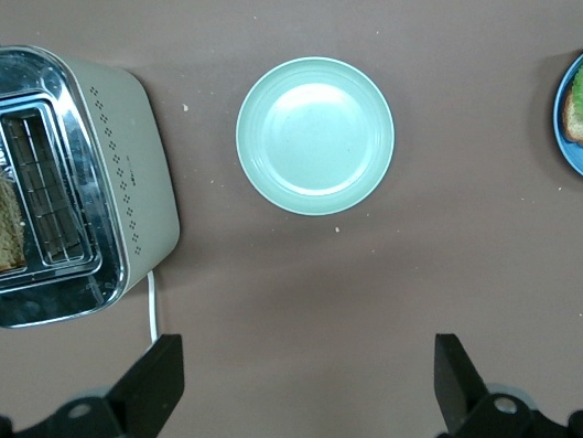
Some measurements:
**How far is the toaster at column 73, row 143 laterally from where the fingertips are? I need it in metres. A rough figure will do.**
left by 0.22 metres

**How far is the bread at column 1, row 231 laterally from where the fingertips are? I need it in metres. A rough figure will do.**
left by 0.29 metres

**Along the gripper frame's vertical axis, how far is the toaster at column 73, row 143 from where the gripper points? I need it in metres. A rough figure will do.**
up by 0.08 metres

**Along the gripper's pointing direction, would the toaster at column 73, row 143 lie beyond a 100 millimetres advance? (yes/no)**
yes

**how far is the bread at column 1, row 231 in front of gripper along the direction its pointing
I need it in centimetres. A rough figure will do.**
21 centimetres

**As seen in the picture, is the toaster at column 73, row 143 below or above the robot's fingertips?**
above

